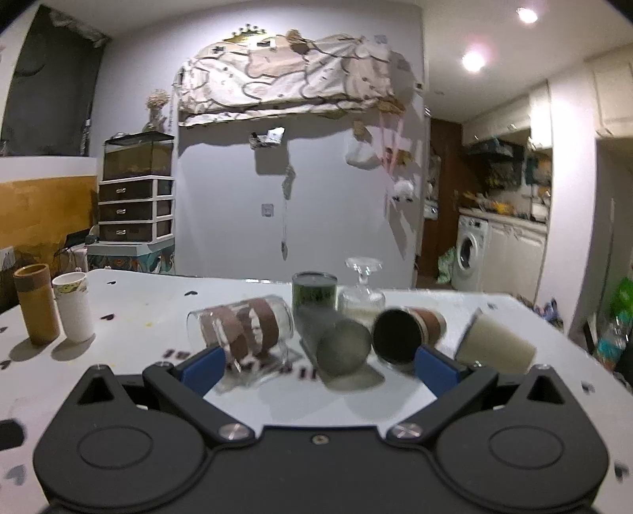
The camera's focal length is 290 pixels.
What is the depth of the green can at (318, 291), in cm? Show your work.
Actual size ≈ 6.6 cm
Edge pixels: (292, 291), (336, 291)
Size in the image = 336 − 292 = 44 px
Distance = focal length × actual size / size in the image = 290 × 6.6 / 44 = 43.5 cm
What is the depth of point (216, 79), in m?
1.028
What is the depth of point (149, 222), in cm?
103.3
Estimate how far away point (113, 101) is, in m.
1.057
